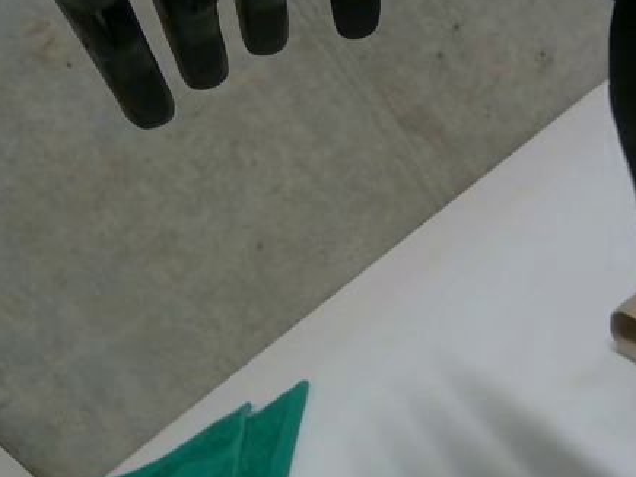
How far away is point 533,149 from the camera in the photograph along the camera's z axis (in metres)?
0.658

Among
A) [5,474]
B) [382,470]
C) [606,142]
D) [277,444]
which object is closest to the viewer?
[382,470]

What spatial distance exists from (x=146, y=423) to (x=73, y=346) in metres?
0.123

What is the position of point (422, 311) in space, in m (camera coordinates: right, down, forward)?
(0.087, 0.061, 0.469)

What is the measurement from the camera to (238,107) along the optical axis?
65.6 cm

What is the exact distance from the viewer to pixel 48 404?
669 mm

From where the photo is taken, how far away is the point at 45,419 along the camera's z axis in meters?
0.671

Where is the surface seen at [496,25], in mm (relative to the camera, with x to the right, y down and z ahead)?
(218, -260, 685)

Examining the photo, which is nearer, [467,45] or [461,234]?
[461,234]

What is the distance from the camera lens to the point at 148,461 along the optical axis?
0.631m

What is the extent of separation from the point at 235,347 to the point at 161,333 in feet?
0.283

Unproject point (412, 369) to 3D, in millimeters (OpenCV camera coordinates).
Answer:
(66, 92, 394)

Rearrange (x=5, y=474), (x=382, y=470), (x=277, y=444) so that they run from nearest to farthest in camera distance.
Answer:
(x=382, y=470)
(x=277, y=444)
(x=5, y=474)

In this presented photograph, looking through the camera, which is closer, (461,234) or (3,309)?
(461,234)

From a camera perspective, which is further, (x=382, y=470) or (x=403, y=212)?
(x=403, y=212)

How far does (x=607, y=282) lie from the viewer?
32.3cm

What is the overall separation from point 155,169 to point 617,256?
0.488m

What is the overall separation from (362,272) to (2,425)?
440 mm

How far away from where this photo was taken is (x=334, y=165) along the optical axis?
67.9 centimetres

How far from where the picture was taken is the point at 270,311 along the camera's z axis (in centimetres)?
69.1

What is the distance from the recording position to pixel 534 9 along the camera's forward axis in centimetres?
68.8

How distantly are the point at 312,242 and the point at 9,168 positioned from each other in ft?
1.088

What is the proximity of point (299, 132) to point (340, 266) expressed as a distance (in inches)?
6.53
